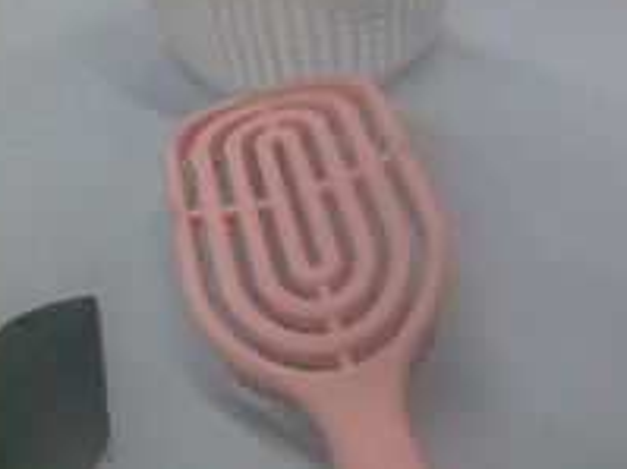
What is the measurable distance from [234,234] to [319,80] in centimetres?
6.6

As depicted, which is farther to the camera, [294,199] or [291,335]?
[294,199]

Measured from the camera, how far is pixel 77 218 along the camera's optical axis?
0.252 meters

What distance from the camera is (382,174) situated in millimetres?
194

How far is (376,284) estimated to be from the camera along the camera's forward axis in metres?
0.183

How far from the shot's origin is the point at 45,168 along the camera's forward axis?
0.272 meters

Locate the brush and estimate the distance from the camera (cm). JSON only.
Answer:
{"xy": [310, 225], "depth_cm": 19.4}

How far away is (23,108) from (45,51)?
37 mm

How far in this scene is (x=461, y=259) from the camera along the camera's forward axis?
215 mm

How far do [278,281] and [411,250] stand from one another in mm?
36

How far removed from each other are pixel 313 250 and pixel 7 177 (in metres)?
0.147

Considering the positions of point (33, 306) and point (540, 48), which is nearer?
point (33, 306)

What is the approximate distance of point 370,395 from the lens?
0.165m

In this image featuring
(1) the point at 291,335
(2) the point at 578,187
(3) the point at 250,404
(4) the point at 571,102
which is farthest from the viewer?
(4) the point at 571,102

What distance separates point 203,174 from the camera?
212 mm

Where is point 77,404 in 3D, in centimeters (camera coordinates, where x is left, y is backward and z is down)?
(2.9, -8.4, 2.1)

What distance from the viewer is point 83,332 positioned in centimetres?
8.6

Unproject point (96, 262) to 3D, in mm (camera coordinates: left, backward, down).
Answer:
(75, -238, 10)
